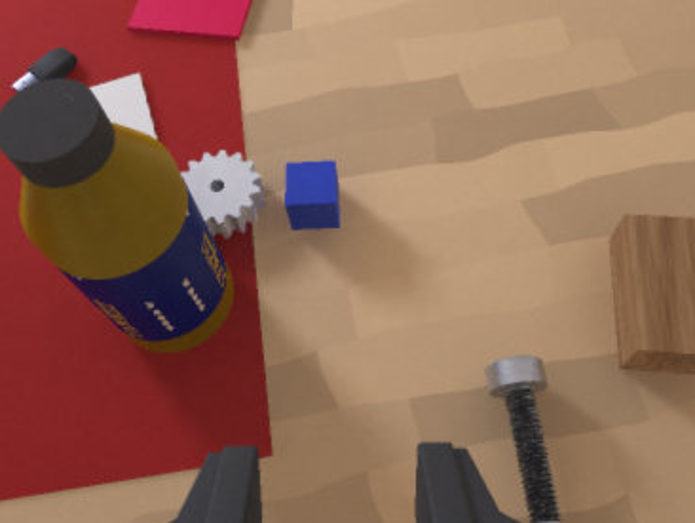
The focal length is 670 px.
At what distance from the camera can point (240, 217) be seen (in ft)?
0.997

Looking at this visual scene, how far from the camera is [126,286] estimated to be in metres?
0.230

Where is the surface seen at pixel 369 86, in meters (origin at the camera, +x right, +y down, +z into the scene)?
(0.011, -0.092, 0.350)

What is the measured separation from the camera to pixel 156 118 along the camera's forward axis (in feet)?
1.145

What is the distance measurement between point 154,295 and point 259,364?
62 millimetres

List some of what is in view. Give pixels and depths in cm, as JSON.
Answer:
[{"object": "cube", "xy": [312, 194], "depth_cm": 29.6}, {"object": "plug", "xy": [48, 67], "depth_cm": 35.9}, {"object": "bottle", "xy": [114, 217], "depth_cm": 20.7}, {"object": "bolt", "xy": [519, 390], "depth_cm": 25.8}, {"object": "block", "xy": [667, 295], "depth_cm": 26.3}, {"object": "gear", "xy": [225, 191], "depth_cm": 30.9}]

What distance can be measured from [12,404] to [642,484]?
255 millimetres

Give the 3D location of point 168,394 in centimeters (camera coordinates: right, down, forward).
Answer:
(-7.5, 5.5, 28.2)

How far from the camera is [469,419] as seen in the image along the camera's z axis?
0.886 feet

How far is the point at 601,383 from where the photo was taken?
0.895 ft

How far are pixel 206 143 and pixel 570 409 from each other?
0.212m

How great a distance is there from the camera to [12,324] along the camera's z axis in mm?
302

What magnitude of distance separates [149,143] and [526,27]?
0.760ft

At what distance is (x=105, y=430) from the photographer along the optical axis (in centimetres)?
27.7

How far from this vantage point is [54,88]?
0.641 feet
